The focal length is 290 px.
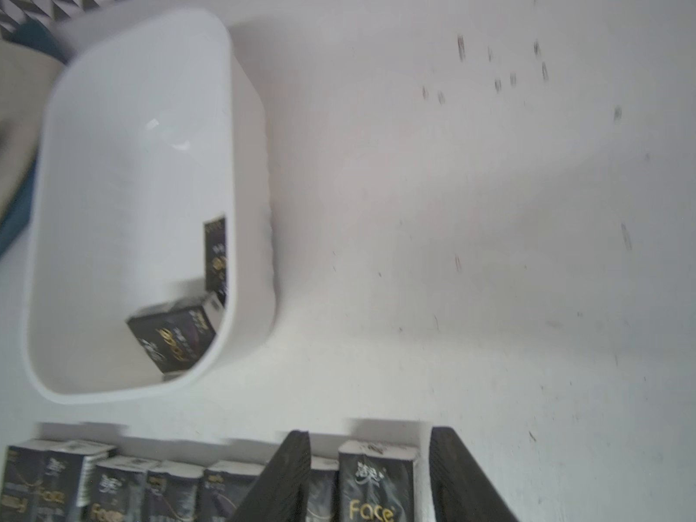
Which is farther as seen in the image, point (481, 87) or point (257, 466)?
point (481, 87)

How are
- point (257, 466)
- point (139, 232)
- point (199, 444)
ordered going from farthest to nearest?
point (139, 232) → point (199, 444) → point (257, 466)

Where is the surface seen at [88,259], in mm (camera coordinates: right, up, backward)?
(-204, 1, -224)

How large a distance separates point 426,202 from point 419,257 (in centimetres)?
3.7

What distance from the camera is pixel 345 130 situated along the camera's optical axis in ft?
0.751

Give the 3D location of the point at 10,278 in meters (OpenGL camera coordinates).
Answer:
(-0.337, -0.016, -0.282)

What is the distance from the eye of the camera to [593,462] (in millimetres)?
159

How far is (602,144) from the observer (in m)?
0.190

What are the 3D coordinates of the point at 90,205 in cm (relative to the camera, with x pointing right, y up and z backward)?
(-21.1, 4.2, -23.4)

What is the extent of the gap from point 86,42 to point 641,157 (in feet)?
1.673

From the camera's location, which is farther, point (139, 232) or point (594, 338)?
point (139, 232)

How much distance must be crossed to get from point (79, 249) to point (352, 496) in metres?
0.254

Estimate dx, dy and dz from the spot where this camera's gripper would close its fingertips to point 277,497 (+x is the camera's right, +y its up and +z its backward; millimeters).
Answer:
(-18, 7, 32)

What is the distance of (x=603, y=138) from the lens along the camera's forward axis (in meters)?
0.191

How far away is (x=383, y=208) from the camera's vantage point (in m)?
0.211

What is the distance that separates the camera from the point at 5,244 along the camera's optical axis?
29.0 centimetres

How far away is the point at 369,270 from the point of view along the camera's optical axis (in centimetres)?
20.4

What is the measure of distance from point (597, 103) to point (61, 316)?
1.269ft

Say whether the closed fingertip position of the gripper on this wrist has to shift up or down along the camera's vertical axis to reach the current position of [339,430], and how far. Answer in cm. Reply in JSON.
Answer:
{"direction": "down", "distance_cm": 5.0}

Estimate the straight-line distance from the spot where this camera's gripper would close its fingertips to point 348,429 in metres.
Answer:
0.105

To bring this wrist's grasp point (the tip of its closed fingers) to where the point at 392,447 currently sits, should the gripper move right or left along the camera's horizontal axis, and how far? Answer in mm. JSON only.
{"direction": "right", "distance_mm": 24}

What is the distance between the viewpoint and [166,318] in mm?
185

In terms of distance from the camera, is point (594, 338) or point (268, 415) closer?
point (594, 338)

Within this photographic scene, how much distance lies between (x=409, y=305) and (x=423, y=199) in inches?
2.73

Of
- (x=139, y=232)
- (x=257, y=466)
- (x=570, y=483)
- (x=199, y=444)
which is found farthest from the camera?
(x=139, y=232)

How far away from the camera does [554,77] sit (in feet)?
0.672

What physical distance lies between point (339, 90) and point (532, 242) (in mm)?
176
